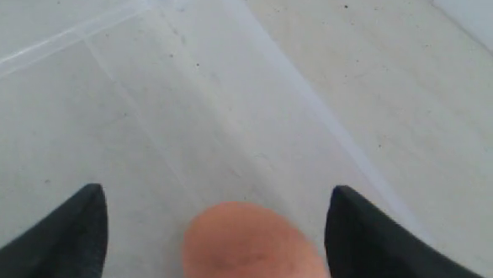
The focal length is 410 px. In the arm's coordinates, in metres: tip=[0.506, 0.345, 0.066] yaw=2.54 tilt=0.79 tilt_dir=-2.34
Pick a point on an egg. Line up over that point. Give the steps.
Egg: pixel (255, 262)
Spot straight below the gripper: (206, 225)
Gap right in the picture ≈ 0.014 m
Gap up in the picture ≈ -0.012 m
Picture right, in the arm's axes = (cos(yaw), sin(yaw)) = (cos(2.54), sin(2.54)) = (-0.824, 0.566)
Picture up, in the arm's axes = (-sin(yaw), cos(yaw)) = (-0.566, -0.824)
Move = gap right × picture right + gap up × picture up = 0.014 × (-0.824, 0.566) + (-0.012) × (-0.566, -0.824) = (-0.005, 0.018) m
New position = tip + move = (0.506, 0.345) + (-0.005, 0.018) = (0.501, 0.363) m
Distance to move = √((-0.005)² + 0.018²) = 0.019 m
Lined up already (within 0.02 m)? 0.019 < 0.02, so yes
